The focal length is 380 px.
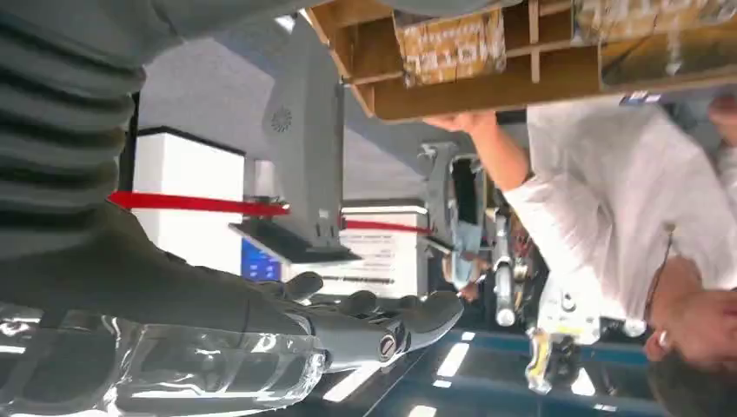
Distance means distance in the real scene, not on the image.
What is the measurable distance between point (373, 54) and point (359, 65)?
10 mm

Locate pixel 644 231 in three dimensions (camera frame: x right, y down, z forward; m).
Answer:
(0.572, 0.042, 0.774)

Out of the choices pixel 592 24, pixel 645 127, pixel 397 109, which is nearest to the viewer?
pixel 592 24

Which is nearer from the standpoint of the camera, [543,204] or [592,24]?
[592,24]

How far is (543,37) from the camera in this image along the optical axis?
0.589 feet

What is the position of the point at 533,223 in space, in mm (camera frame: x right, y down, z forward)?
(351, 27, 802)

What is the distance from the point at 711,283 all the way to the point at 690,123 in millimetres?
339

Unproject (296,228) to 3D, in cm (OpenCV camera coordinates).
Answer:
(-31.9, 7.5, 166.4)

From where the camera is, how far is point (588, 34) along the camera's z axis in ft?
0.522

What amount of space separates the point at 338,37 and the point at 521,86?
0.107 metres

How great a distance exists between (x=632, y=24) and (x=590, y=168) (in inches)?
30.22

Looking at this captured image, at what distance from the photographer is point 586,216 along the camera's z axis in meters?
0.778

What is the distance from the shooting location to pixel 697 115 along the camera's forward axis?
772mm

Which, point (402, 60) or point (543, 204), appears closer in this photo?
point (402, 60)

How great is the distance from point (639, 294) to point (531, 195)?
31.4 centimetres

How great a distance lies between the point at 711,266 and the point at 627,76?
2.852 ft

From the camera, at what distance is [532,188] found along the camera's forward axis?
0.776 metres

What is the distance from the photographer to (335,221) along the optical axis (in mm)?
1816

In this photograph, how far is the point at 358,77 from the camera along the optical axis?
0.730 ft

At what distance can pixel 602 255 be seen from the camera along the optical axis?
791 millimetres

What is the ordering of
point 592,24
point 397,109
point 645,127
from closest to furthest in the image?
point 592,24
point 397,109
point 645,127

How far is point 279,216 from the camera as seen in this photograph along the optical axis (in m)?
1.701

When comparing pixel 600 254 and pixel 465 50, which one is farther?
pixel 600 254
